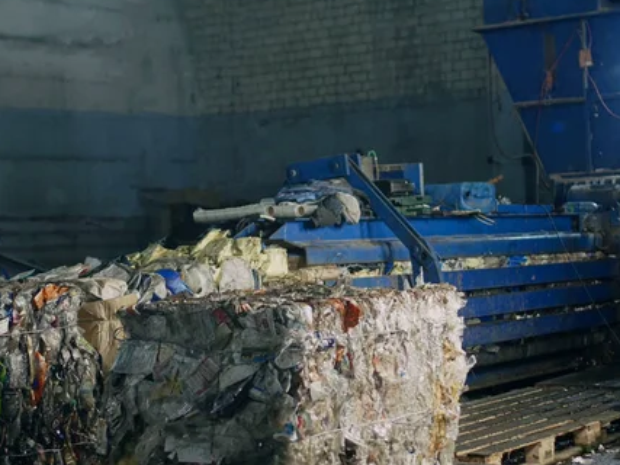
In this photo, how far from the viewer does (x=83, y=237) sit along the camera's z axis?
18.0 meters

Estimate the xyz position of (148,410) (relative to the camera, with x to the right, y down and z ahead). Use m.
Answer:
(-0.68, 0.75, 5.10)

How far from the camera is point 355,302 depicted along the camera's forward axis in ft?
16.9

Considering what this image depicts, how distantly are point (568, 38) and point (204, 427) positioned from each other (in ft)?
26.3

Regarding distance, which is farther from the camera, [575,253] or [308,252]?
[575,253]

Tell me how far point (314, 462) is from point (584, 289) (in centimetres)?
650

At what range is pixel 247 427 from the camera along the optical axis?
4.91 metres

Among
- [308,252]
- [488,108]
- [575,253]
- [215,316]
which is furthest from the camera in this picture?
[488,108]

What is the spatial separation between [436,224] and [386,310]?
14.1ft

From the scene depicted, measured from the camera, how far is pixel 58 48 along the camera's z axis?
1783cm

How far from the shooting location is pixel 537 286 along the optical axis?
415 inches

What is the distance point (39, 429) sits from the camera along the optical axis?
21.3ft

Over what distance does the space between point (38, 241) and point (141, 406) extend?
12621mm

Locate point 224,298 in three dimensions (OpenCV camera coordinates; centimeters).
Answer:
(-36, 28, 518)

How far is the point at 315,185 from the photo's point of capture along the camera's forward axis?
9305 mm

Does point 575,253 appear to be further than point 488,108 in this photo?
No

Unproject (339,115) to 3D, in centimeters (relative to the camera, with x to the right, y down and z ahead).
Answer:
(44, -176, 1836)

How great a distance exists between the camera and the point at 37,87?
17.5 m

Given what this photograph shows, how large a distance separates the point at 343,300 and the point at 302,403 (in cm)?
52

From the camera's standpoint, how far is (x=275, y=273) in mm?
8197

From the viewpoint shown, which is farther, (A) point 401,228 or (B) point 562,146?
(B) point 562,146

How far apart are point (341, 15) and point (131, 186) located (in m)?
4.15

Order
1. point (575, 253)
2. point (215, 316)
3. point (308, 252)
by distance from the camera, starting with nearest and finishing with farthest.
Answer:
point (215, 316) < point (308, 252) < point (575, 253)
